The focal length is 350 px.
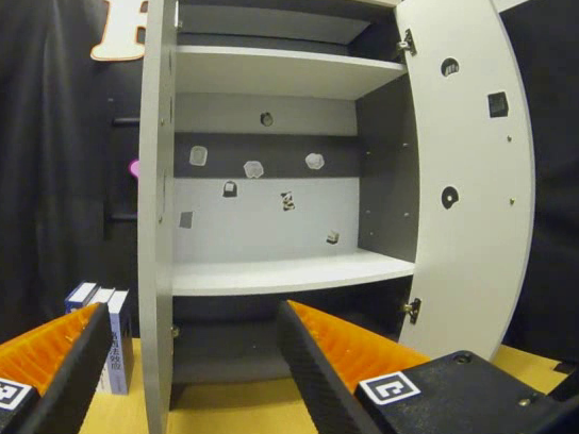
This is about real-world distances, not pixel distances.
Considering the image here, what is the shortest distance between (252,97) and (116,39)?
223mm

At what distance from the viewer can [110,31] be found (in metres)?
0.348

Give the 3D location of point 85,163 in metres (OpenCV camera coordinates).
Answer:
(-0.256, -0.072, 0.370)

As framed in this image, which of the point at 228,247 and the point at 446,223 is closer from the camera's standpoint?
the point at 446,223

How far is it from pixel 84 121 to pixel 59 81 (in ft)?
0.260

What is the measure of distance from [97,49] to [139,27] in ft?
0.232

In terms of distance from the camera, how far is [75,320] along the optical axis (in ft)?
0.384

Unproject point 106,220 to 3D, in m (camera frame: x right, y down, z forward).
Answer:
(-0.228, 0.012, 0.386)

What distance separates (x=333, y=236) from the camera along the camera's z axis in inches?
15.61

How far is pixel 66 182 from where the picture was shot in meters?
0.362

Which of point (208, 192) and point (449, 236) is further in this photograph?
point (208, 192)

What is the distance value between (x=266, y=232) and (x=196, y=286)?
0.144 m

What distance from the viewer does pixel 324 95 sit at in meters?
0.356

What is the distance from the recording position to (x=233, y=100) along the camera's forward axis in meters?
0.341

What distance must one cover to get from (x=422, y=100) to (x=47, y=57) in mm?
467

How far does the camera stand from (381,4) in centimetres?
25.3

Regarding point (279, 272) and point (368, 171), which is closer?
point (279, 272)

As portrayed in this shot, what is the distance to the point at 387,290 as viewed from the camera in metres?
0.336

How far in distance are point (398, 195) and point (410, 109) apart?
92mm

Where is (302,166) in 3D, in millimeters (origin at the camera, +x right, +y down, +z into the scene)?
(16, -62, 374)

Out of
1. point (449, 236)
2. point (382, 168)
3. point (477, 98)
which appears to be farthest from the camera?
point (382, 168)

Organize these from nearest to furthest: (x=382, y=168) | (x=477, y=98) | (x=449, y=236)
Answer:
(x=477, y=98)
(x=449, y=236)
(x=382, y=168)

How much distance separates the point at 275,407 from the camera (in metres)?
0.328
